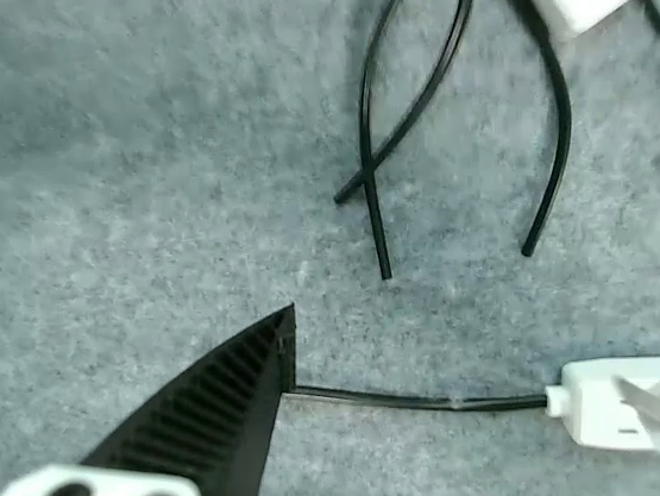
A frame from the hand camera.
<question>Tell me the distance from the camera to pixel (x=547, y=126). Use mm.</question>
<answer>192 mm.</answer>
<question>How far away does pixel (x=623, y=434) sit from the point where this was shot in mm?</question>
<answer>200 mm.</answer>
<question>From the camera, how far is pixel (x=250, y=358) in mm?</question>
<answer>116 mm.</answer>
<question>pixel (x=483, y=80) further from lens than pixel (x=186, y=341)</question>
<answer>No.</answer>
